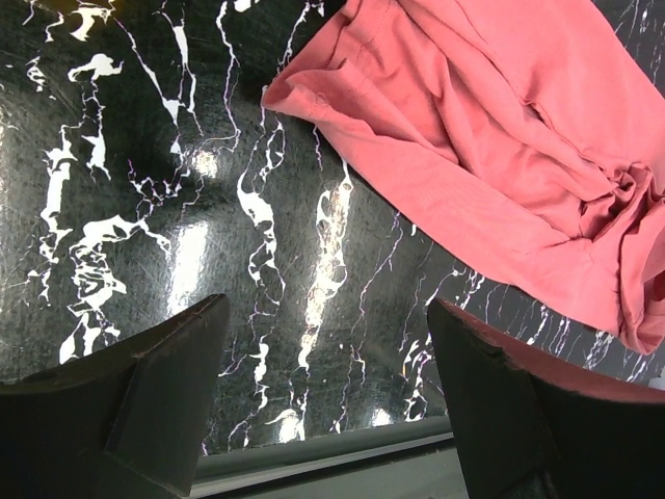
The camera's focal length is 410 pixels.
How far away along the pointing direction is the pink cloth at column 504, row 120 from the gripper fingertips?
approximately 19.2 centimetres
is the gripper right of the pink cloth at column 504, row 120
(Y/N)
N
